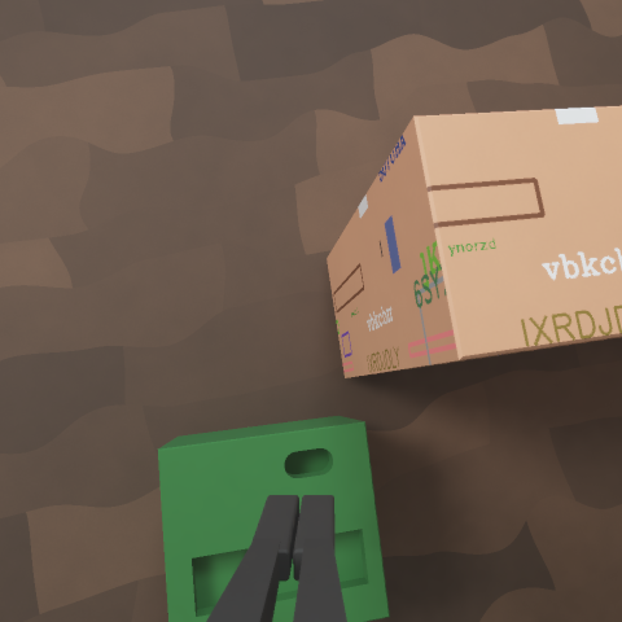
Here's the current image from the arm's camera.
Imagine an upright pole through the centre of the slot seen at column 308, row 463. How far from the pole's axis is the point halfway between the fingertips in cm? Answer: Approx. 1.0 centimeters.
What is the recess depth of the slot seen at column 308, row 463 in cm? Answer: Approx. 0.9 centimeters.
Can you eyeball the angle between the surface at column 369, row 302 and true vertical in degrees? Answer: Approx. 0°.
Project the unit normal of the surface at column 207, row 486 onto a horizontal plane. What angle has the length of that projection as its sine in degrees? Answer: Approx. 0°.
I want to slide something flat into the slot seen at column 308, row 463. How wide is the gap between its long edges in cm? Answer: Approx. 1.0 centimeters.
